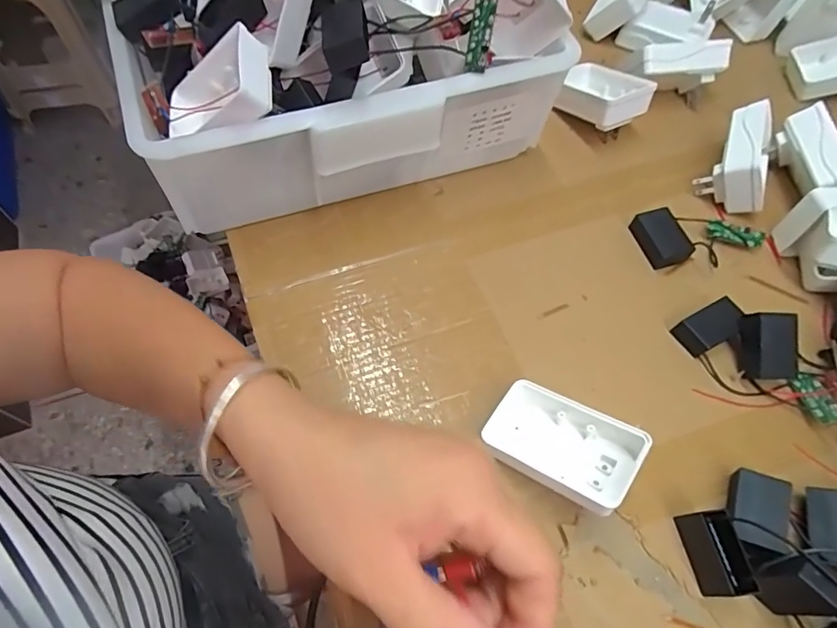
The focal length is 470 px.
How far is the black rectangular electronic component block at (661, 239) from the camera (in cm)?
40.1
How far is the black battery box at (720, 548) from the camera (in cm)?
29.1
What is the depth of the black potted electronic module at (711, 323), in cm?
36.6
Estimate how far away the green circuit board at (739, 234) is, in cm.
40.4
